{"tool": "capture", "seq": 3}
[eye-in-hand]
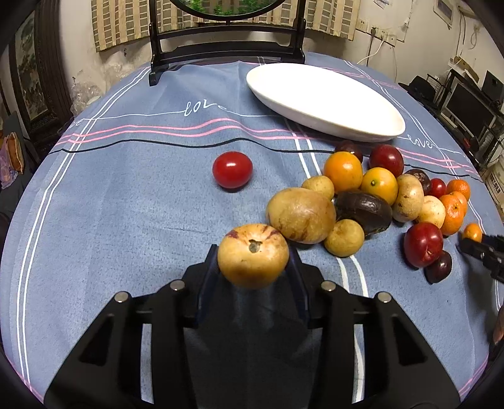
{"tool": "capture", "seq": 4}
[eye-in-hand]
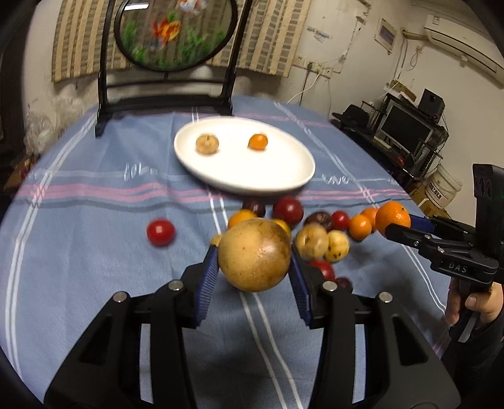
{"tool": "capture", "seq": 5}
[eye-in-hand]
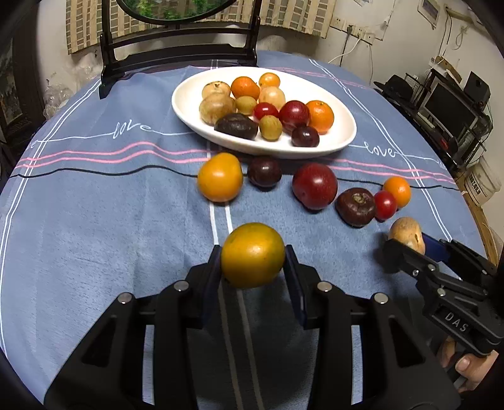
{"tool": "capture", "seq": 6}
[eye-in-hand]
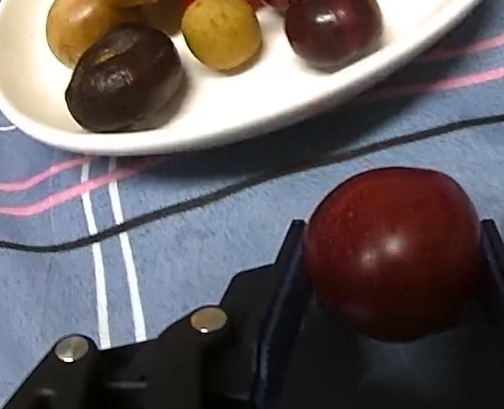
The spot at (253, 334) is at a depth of 8.5 cm.
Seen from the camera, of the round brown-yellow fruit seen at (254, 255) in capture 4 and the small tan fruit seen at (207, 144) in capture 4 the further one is the small tan fruit.
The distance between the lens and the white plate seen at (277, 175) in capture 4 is 33.4 cm.
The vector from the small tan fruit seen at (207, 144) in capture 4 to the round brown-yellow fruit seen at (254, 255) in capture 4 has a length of 25.9 cm.
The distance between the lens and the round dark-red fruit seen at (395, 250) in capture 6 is 9.1 cm.
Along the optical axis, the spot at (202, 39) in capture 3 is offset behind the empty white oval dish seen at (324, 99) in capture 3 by 49.3 cm.
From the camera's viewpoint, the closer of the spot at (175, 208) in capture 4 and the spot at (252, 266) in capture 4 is the spot at (252, 266) in capture 4.
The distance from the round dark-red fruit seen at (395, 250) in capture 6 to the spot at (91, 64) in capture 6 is 12.0 cm.
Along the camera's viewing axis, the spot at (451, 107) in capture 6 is 14.1 cm out.
